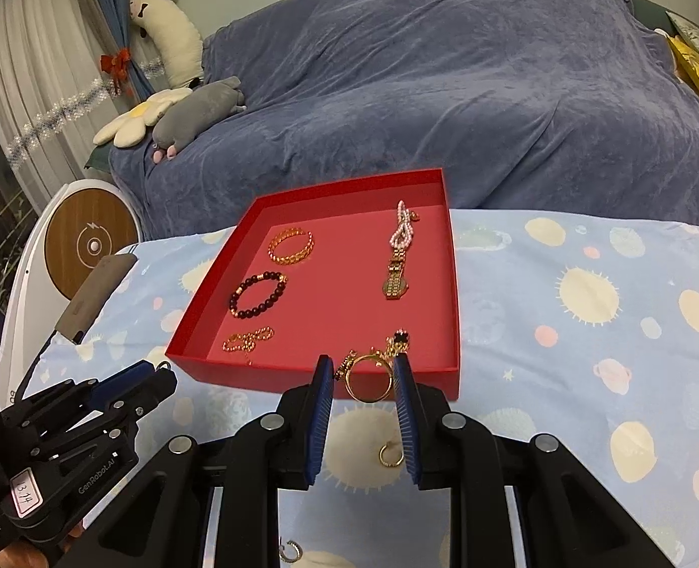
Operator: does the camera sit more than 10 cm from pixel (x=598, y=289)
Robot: yep
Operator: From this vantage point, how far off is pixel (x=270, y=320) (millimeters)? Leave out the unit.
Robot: 298
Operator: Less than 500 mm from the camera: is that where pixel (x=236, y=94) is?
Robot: nope
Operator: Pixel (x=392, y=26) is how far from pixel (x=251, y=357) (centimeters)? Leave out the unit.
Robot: 112.4
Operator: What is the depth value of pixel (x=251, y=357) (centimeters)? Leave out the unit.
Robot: 27.2
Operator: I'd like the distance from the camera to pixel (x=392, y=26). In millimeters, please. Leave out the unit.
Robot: 799
